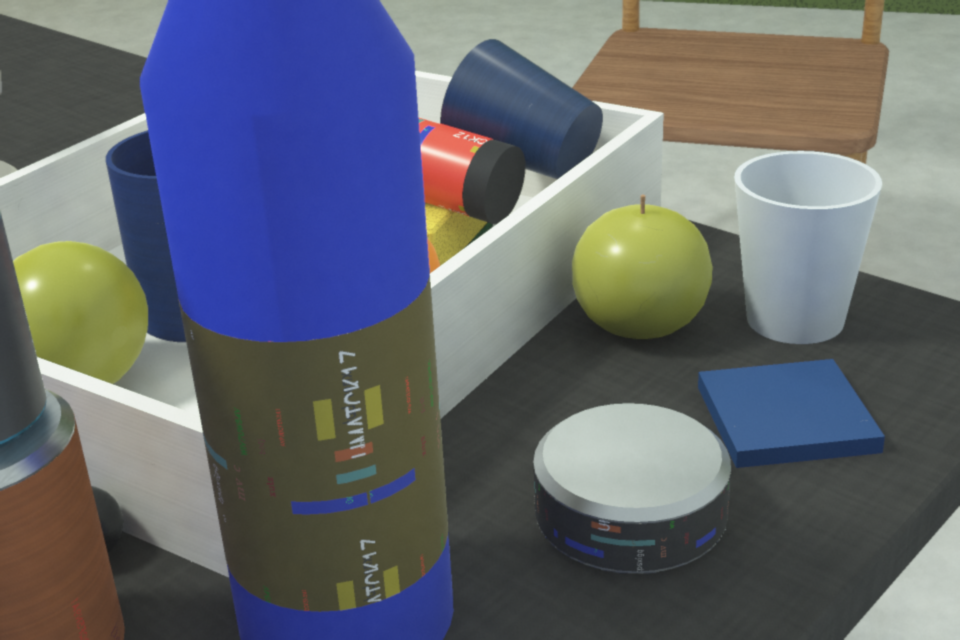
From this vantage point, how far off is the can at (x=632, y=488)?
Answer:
54.0 cm
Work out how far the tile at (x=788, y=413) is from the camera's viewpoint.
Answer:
62.8 cm
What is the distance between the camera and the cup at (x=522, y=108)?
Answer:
76.0 cm
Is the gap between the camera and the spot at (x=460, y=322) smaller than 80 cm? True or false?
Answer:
true
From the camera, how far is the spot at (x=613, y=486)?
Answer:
54.2 cm
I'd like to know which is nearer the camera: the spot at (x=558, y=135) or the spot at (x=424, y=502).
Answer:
the spot at (x=424, y=502)
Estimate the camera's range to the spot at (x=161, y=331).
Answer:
72.7 cm
